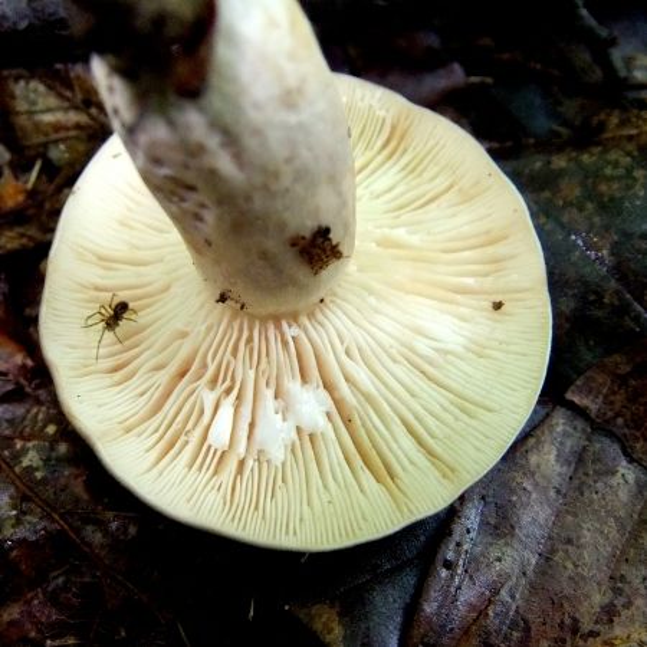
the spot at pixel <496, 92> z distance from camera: 0.218 meters
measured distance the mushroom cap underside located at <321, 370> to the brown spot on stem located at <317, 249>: 0.022 meters
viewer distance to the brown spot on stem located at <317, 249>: 0.147 meters
